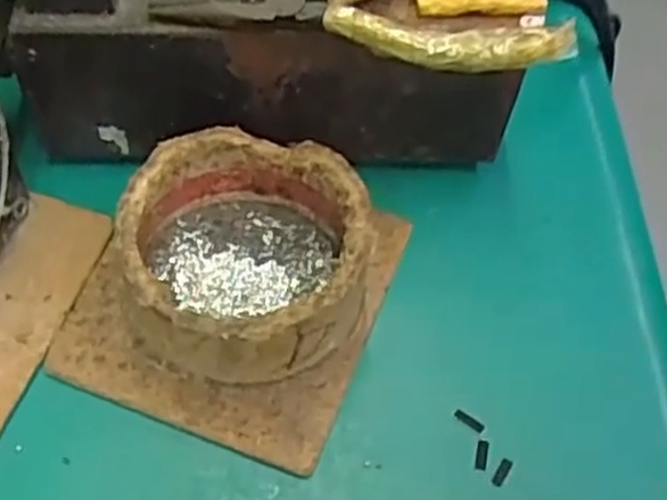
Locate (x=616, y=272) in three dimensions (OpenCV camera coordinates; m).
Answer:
(0.105, 0.010, 0.342)

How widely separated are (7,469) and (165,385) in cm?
5.9

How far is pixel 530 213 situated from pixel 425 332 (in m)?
0.071

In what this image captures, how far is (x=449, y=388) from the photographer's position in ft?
0.967

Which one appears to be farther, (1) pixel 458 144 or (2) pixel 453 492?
(1) pixel 458 144

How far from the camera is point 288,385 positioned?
28.5 cm

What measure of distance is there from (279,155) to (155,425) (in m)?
0.104

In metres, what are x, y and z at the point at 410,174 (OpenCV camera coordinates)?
(0.029, -0.029, 0.348)

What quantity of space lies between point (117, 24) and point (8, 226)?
0.284ft

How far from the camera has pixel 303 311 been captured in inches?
10.10

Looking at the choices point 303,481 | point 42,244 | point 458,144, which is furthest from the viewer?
point 458,144

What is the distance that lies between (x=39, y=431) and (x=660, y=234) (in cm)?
122.6

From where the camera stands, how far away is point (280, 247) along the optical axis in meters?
0.318

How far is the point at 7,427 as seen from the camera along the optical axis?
0.266 m

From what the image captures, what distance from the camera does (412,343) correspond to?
1.001 feet

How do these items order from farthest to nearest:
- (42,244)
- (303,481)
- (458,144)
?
(458,144), (42,244), (303,481)

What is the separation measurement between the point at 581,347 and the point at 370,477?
0.098 meters

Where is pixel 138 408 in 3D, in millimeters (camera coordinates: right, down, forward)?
(-66, 54, 277)

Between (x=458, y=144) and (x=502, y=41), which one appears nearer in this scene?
(x=502, y=41)

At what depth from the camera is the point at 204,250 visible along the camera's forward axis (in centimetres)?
31.3

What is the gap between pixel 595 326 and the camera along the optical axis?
0.329 m

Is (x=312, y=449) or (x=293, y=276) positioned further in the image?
(x=293, y=276)

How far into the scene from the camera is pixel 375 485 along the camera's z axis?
0.270m
